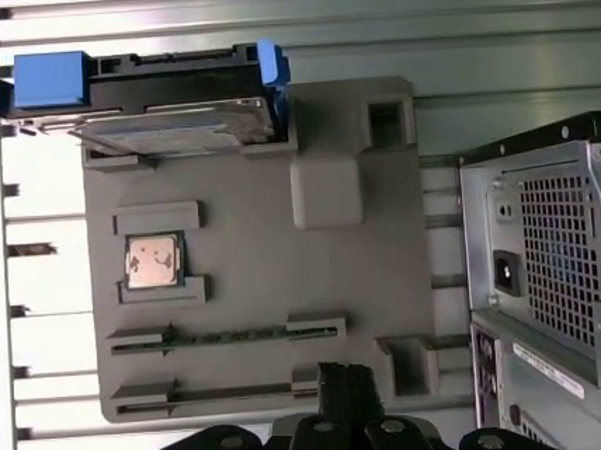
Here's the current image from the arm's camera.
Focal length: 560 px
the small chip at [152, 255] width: 3.3 cm.
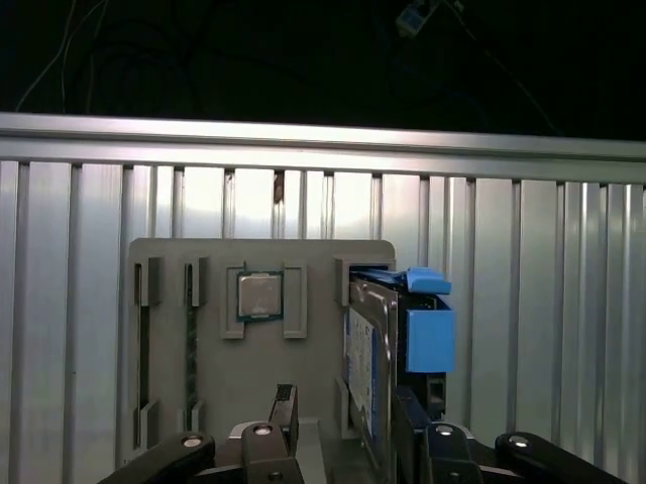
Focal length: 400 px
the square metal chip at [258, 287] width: 3.3 cm.
